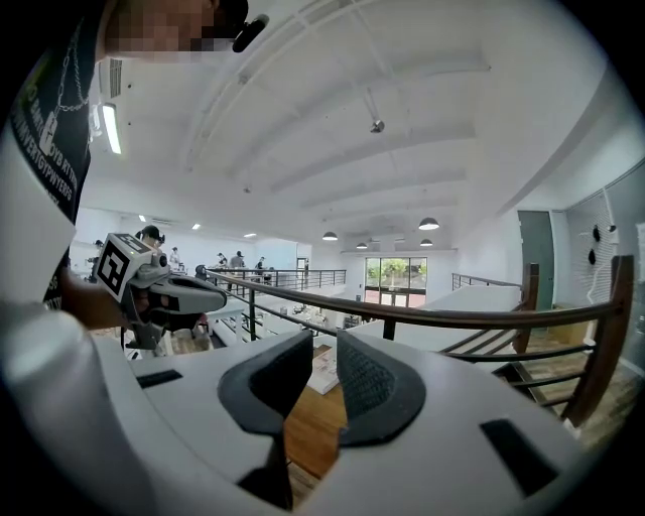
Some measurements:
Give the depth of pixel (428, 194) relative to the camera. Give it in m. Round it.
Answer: 4.3 metres
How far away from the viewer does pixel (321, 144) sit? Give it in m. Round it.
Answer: 3.0 metres
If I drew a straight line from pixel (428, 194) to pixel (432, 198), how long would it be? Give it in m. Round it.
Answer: 0.4 metres
